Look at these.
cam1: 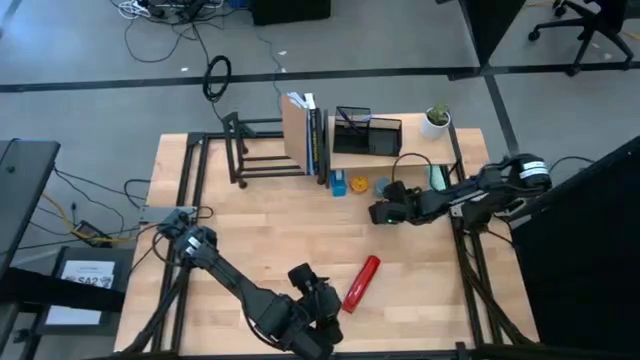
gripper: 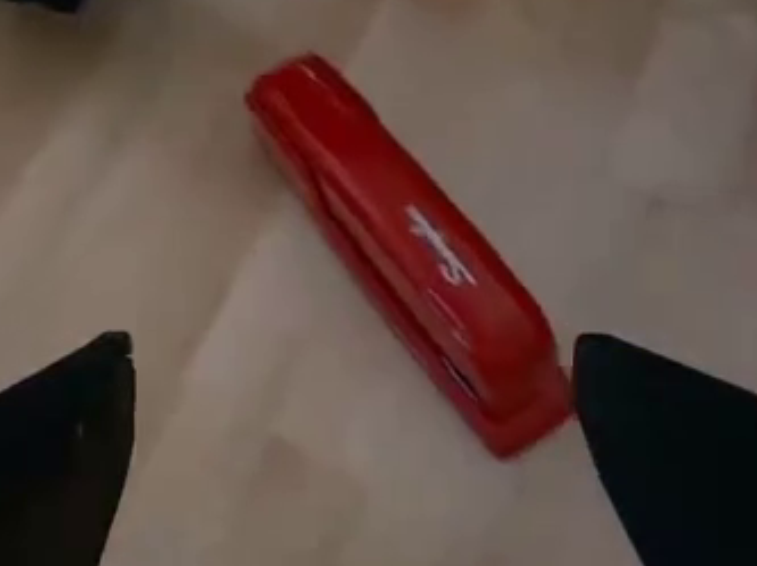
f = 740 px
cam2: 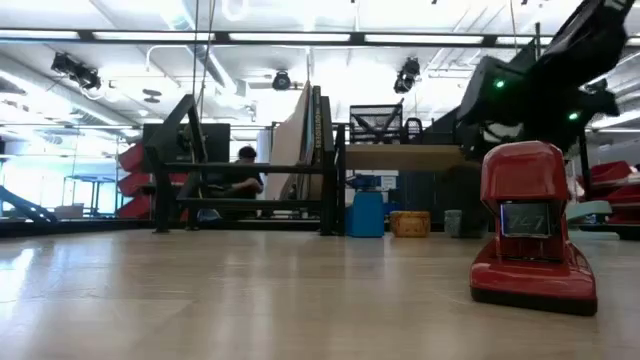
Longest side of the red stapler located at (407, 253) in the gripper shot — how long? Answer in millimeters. 179
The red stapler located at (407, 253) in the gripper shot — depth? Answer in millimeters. 262
